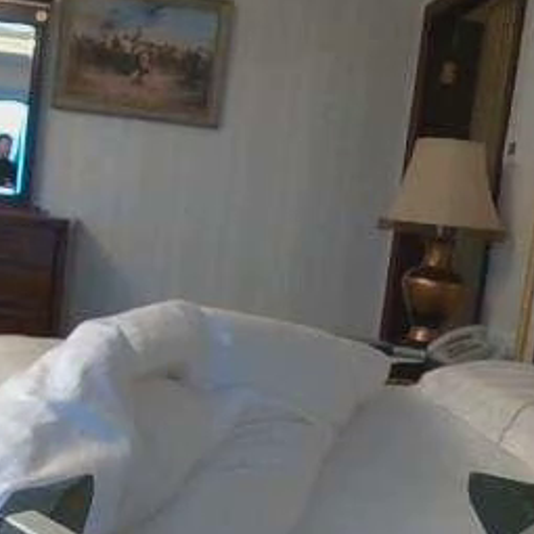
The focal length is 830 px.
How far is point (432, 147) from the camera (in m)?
2.715
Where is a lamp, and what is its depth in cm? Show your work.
Pixel: (440, 197)
Edges: (426, 140), (459, 308)
Apparent size = √((459 − 426)² + (308 − 140)²) = 171 px
Real size ≈ 56.7 cm
Distance from the camera = focal length × real size ÷ apparent size = 830 × 56.7 ÷ 171 = 275.2 cm
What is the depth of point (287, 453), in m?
1.077
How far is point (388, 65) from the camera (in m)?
3.926
